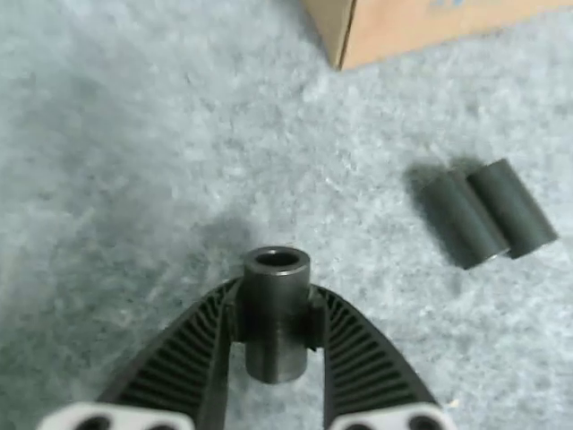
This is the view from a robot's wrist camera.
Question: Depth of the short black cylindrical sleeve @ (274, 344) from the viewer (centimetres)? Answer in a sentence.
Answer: Looking through the camera, the short black cylindrical sleeve @ (274, 344) is about 11.1 centimetres away.

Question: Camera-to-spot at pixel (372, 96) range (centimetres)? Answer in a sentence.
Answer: The distance between the lens and the spot at pixel (372, 96) is 17.4 centimetres.

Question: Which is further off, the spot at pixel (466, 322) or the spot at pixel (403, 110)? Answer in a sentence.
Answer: Of the spot at pixel (466, 322) and the spot at pixel (403, 110), the one sitting further away is the spot at pixel (403, 110).

